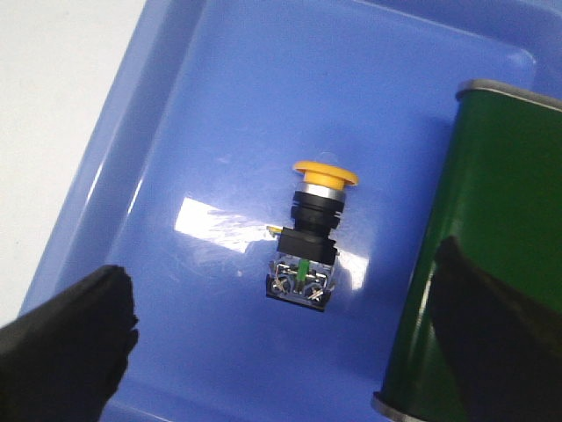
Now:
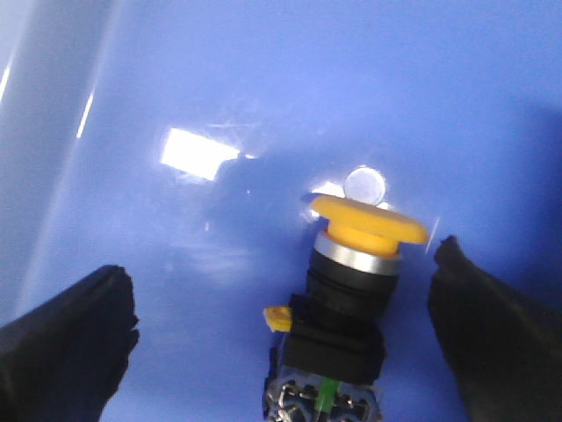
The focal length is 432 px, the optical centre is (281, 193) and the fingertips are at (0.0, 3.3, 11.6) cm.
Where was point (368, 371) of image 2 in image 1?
[326, 255]
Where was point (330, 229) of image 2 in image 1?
[305, 178]
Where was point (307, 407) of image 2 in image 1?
[292, 278]
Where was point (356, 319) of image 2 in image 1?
[319, 225]
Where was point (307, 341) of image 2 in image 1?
[291, 238]
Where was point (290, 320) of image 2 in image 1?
[281, 228]
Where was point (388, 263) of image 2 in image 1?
[338, 193]
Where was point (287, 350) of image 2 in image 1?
[279, 243]
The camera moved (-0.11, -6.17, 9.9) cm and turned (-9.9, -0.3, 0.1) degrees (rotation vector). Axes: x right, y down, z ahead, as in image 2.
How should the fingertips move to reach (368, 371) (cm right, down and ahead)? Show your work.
Match in image 1: (326, 255)
Lens distortion: small
Corrected for the turn = (326, 255) rotated by (9.9, 0.3, -0.1) degrees = (328, 180)
Parallax in y = 180 - 371 = -191 px
Pixels from centre = 180 - 193 = -13 px
Depth = (focal length × move down - pixels from centre × move ahead) / parallax = (432 × (-6.17) - (-13) × 9.9) / (-191) = (-2665.44 - (-128.7)) / (-191) = -2536.74 / (-191) = 13.3 cm
Right of the camera = (x - centre x) × depth / focal length = (368 - 281) × 13.3 / 432 = 2.7 cm
Down from the camera = (y - centre y) × depth / focal length = (371 - 193) × 13.3 / 432 = 5.5 cm
From the fingertips = (right, down, depth) - fingertips = (2.7, 5.5, 13.3) - (0.0, 3.3, 11.6) = (2.7, 2.2, 1.7) cm
If I closed now, would that point be between the fingertips? no
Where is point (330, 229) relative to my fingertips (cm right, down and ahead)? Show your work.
Match in image 1: (305, 178)
Lens distortion: small
Corrected for the turn = (305, 178) rotated by (9.9, 0.3, -0.1) degrees = (308, 102)
Parallax in y = 102 - 229 = -127 px
Pixels from centre = 102 - 193 = -91 px
Depth = (focal length × move down - pixels from centre × move ahead) / parallax = (432 × (-6.17) - (-91) × 9.9) / (-127) = (-2665.44 - (-900.9)) / (-127) = -1764.54 / (-127) = 13.9 cm
Right of the camera = (x - centre x) × depth / focal length = (330 - 281) × 13.9 / 432 = 1.6 cm
Down from the camera = (y - centre y) × depth / focal length = (229 - 193) × 13.9 / 432 = 1.2 cm
From the fingertips = (right, down, depth) - fingertips = (1.6, 1.2, 13.9) - (0.0, 3.3, 11.6) = (1.6, -2.1, 2.3) cm
If I closed now, would that point be between the fingertips? no
